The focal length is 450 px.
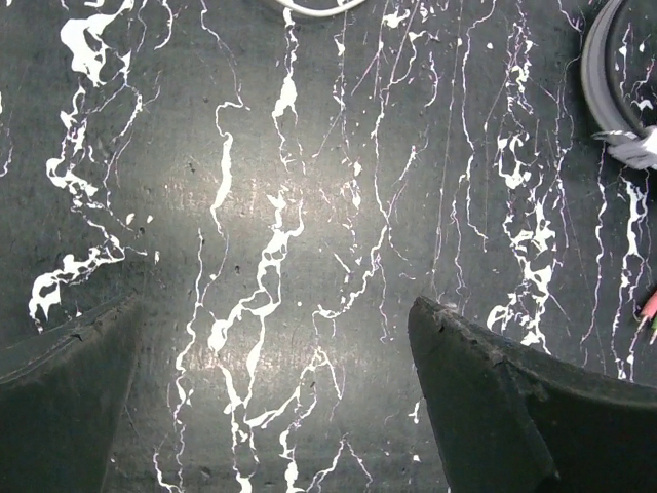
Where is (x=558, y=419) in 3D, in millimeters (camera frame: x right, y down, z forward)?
(36, 27, 74)

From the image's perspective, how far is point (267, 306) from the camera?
0.963 feet

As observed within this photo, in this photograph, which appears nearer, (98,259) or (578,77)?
(98,259)

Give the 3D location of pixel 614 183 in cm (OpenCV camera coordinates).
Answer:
(24.1, -5.3, 40.1)

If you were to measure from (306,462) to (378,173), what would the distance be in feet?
0.69

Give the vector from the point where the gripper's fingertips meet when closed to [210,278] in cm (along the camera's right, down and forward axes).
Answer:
(-5.8, 0.2, 13.1)

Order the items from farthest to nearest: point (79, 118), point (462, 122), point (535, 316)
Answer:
point (535, 316) → point (462, 122) → point (79, 118)

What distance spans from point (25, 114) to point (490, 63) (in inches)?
12.77

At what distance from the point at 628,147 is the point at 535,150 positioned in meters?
0.08

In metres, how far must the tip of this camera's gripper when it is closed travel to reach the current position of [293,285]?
0.15

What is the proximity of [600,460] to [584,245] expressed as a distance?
371mm

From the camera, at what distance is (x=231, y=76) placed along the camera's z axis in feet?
0.92

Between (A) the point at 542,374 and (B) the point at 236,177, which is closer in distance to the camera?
(A) the point at 542,374

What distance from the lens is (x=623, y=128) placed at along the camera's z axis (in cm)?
37.3

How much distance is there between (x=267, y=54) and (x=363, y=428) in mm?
267

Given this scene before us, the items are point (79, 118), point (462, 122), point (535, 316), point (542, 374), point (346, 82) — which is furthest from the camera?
point (535, 316)

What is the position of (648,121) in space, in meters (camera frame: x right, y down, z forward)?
(0.275, -0.108, 0.413)

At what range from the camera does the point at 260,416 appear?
0.963ft

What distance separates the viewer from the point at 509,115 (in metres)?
0.36

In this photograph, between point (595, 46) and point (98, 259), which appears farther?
point (595, 46)

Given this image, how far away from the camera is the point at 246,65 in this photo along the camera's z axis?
0.28 meters

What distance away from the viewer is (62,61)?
0.799 feet

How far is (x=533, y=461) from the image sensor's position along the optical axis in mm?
80

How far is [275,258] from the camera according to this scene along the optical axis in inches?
11.60

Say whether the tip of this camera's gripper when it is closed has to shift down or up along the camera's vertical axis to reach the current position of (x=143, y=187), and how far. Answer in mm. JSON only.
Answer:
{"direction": "up", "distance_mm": 56}

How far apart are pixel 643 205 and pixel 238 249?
35.7 cm

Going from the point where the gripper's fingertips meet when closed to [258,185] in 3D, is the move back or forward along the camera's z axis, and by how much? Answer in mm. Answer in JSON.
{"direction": "forward", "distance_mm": 141}
